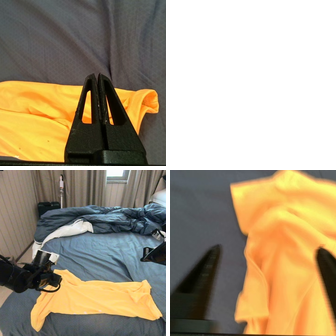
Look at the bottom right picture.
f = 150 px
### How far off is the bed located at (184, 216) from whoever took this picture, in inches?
8.6 in

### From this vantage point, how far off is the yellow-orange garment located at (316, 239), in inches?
7.3 in

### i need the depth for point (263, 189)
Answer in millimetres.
199 mm

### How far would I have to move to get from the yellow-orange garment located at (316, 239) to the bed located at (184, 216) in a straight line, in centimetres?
18.5 cm

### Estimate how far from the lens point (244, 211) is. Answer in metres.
0.204 m

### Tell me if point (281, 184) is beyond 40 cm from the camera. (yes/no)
no

